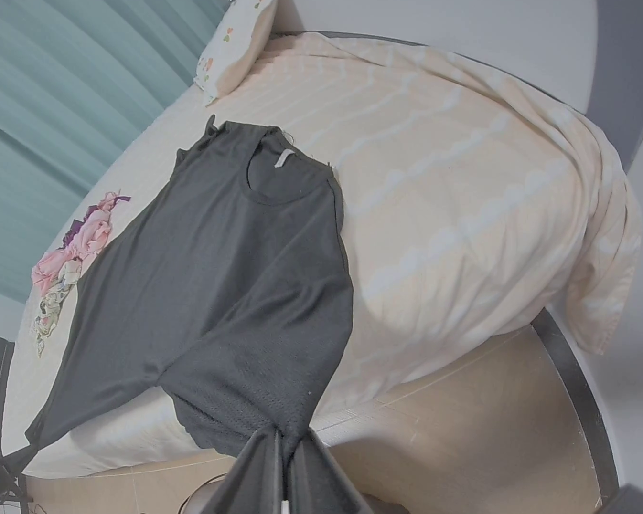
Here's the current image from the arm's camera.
the spot at (364, 475) depth = 42.8 centimeters.
depth of the spot at (160, 184) = 49.7 centimeters.
viewer distance to the spot at (171, 499) = 48.4 centimeters.
closest to lens, the spot at (422, 204) or the spot at (53, 359) = The spot at (422, 204).
the spot at (95, 392) distance from lens = 21.7 centimeters.
the spot at (171, 499) → the spot at (160, 184) length = 100.4 centimeters.
depth reading for the spot at (375, 330) = 19.6 centimeters.
